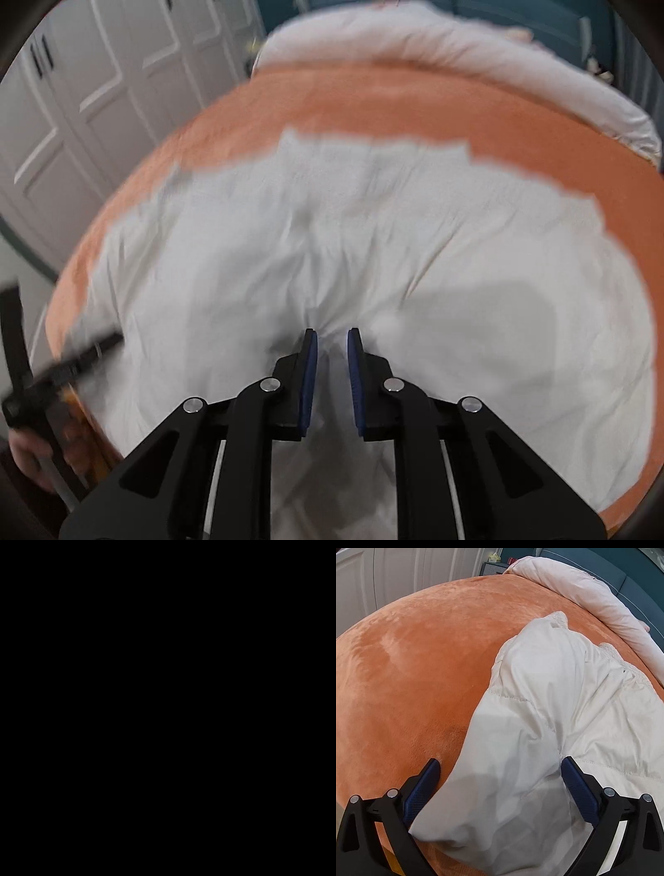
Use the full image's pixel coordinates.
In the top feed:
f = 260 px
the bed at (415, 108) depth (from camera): 39.0 cm.
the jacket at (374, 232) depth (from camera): 18.6 cm.
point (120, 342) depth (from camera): 16.6 cm.
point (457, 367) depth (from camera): 12.4 cm.
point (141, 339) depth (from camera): 16.4 cm.
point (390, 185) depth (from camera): 22.4 cm.
